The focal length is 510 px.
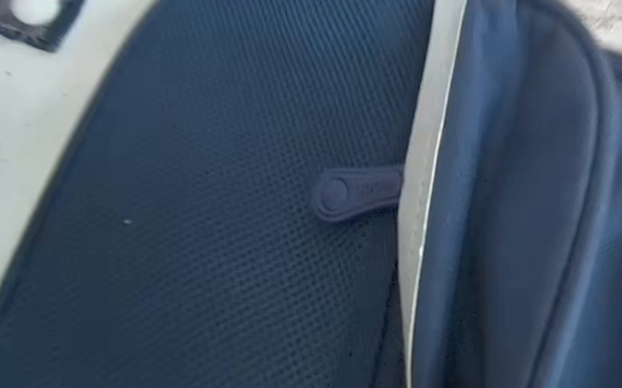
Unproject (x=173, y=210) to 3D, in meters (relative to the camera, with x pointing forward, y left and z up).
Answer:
(0.155, 0.034, -0.004)

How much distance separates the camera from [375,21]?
5.71 inches

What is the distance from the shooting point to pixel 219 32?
167 mm

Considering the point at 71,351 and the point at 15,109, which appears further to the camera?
the point at 15,109

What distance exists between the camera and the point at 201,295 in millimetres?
143

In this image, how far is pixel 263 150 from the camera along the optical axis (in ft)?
0.50

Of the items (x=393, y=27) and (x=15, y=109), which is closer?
(x=393, y=27)

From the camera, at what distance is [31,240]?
0.17 meters

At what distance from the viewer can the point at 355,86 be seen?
0.472 ft

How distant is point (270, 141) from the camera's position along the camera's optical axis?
0.15 meters

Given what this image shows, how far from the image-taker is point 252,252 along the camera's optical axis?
0.466 feet

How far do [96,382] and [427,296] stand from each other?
0.08 meters

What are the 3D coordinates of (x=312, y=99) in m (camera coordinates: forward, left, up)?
(0.149, -0.002, 0.024)

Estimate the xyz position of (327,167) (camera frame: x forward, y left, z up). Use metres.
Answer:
(0.140, -0.006, 0.006)

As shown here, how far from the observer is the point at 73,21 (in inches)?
8.58

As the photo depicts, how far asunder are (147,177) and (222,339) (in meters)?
0.05

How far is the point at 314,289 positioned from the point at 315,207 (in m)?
0.02

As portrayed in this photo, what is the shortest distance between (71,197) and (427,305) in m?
0.10

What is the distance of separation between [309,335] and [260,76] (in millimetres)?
71
